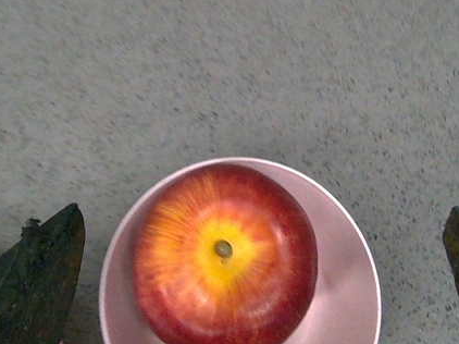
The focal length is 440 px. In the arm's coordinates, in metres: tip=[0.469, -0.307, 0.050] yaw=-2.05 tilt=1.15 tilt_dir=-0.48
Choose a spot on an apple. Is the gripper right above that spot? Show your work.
Apple: pixel (226, 260)
Where the gripper would land: (245, 302)
Gap right in the image ≈ -0.007 m
Gap up in the image ≈ 0.014 m
Image right, in the arm's axes = (cos(yaw), sin(yaw)) = (cos(-2.05), sin(-2.05)) = (-0.461, -0.887)
Image up, in the arm's axes = (-sin(yaw), cos(yaw)) = (0.887, -0.461)
Move = gap right × image right + gap up × image up = -0.007 × (-0.461, -0.887) + 0.014 × (0.887, -0.461) = (0.016, 0.000) m
Goal = tip + move = (0.469, -0.307) + (0.016, 0.000) = (0.485, -0.307) m
Length of the move = √(0.016² + 0.000²) = 0.016 m
Lined up (within 0.02 m)? 0.016 < 0.02, so yes
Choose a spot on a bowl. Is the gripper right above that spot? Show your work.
Bowl: pixel (350, 306)
Where the gripper would land: (245, 302)
Gap right in the image ≈ 0.049 m
Gap up in the image ≈ 0.010 m
Image right, in the arm's axes = (cos(yaw), sin(yaw)) = (cos(-2.05), sin(-2.05)) = (-0.461, -0.887)
Image up, in the arm's axes = (-sin(yaw), cos(yaw)) = (0.887, -0.461)
Move = gap right × image right + gap up × image up = 0.049 × (-0.461, -0.887) + 0.010 × (0.887, -0.461) = (-0.014, -0.048) m
Goal = tip + move = (0.469, -0.307) + (-0.014, -0.048) = (0.455, -0.355) m
Length of the move = √((-0.014)² + (-0.048)²) = 0.050 m
Lined up (within 0.02 m)? 0.050 ≥ 0.02, so no
